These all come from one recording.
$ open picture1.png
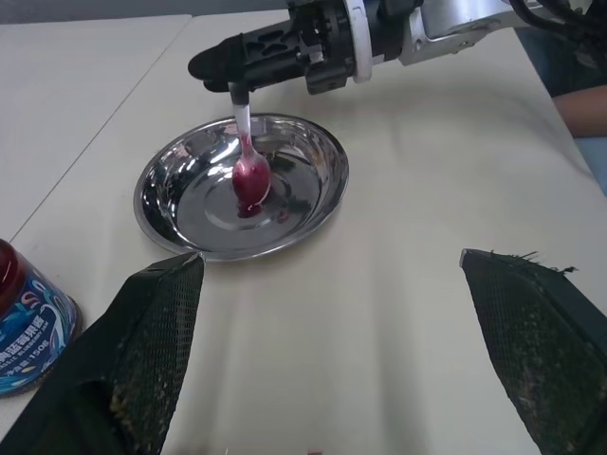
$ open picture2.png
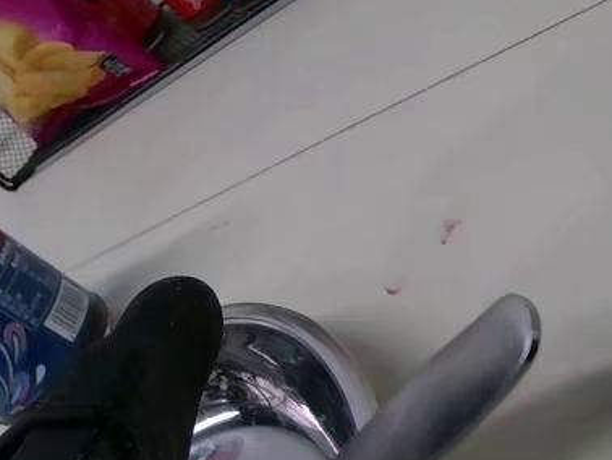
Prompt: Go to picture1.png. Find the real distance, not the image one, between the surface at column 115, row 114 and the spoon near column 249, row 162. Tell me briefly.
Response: Approximately 204 millimeters.

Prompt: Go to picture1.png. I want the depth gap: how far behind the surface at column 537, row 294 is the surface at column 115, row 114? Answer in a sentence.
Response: I'd say 300 millimeters.

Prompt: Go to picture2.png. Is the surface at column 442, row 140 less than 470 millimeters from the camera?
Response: Yep.

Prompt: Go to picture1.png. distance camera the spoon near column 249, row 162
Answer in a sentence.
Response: It's roughly 253 millimeters from the lens.

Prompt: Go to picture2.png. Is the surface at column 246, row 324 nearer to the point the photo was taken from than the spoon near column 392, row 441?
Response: Nope.

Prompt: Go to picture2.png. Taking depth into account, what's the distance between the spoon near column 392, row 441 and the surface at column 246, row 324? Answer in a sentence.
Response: The distance is about 61 millimeters.

